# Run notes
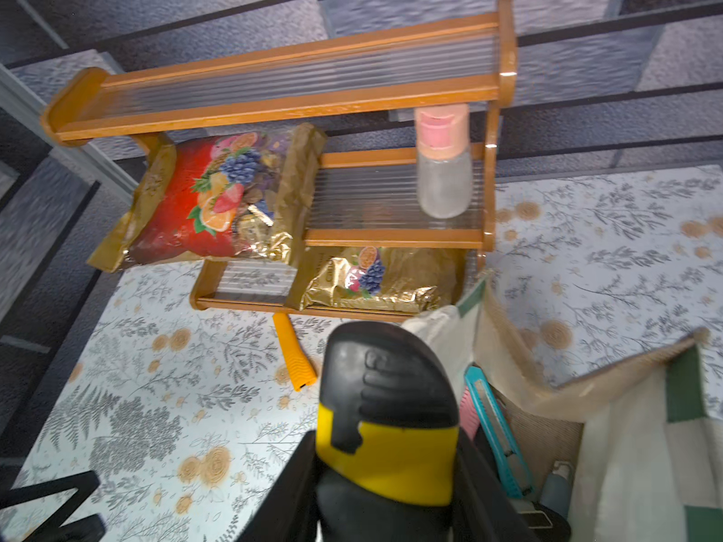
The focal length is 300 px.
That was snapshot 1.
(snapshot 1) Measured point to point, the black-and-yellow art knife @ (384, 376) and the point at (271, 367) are 45.2 cm apart.
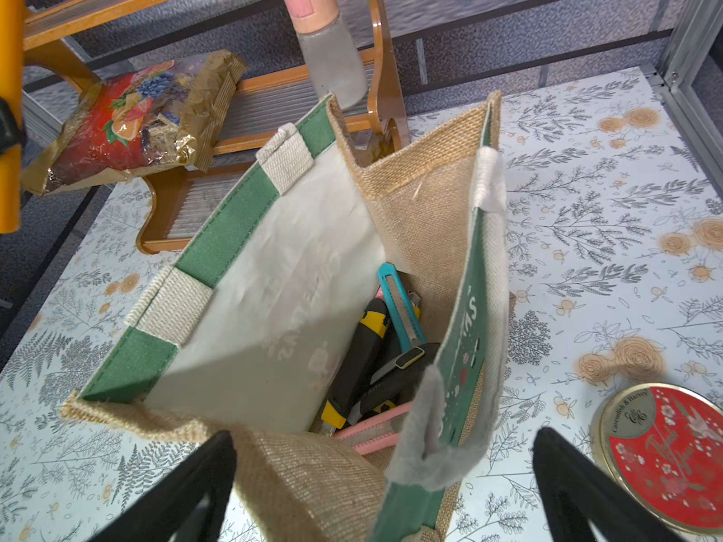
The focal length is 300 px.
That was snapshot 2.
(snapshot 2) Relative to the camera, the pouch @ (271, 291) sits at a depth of 25.8 cm.
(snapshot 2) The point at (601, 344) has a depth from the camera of 30.5 cm.
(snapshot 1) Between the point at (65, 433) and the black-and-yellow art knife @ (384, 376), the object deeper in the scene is the point at (65, 433).
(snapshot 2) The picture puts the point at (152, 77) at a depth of 44.2 cm.
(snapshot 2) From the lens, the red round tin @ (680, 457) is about 22.0 cm away.
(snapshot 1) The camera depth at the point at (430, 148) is 28.9 cm.
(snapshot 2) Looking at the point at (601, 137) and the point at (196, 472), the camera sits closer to the point at (196, 472).
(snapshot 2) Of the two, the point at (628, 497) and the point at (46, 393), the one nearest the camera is the point at (628, 497).
